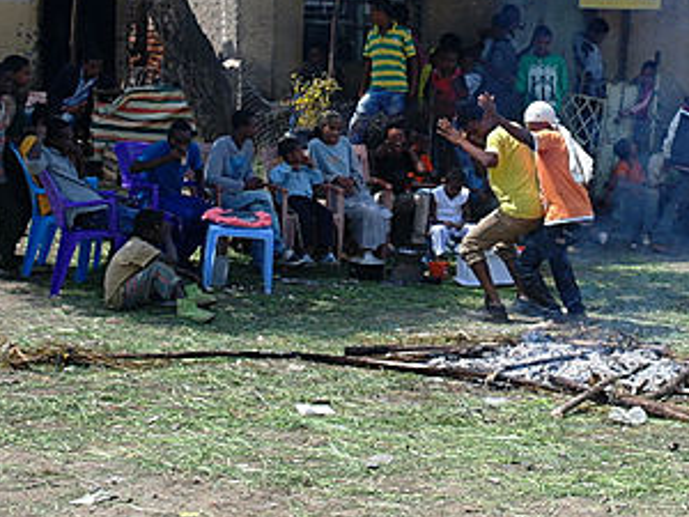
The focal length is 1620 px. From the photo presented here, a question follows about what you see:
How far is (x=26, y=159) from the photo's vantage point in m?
11.1

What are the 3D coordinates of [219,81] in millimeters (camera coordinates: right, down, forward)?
(-1019, -1462, 13563)

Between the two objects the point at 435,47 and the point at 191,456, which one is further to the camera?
the point at 435,47

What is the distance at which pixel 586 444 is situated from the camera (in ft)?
23.8

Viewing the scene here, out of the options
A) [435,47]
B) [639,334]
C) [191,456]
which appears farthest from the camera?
[435,47]

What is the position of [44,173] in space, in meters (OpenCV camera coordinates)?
(-1.96, -0.57, 11.07)

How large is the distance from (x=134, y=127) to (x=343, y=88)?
3.41 metres

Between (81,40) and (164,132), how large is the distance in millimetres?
8802

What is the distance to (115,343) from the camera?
9281mm

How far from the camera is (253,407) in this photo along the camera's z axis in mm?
7775

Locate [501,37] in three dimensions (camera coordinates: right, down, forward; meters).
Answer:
(1.51, -2.12, 15.48)

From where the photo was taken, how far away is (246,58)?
48.7ft

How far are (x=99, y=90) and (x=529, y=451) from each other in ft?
33.7

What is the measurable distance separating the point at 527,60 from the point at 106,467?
30.6ft

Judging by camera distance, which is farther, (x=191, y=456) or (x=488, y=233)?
(x=488, y=233)

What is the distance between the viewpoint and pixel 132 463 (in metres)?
6.73

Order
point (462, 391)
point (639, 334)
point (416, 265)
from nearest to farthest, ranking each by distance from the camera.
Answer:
point (462, 391), point (639, 334), point (416, 265)

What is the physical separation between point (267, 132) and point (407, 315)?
4.08m

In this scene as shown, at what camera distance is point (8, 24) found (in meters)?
21.1

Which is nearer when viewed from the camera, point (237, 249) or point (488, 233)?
point (488, 233)

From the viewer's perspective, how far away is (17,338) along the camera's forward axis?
922 cm

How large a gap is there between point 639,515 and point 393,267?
6337mm

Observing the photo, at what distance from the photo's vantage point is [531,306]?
35.9 ft
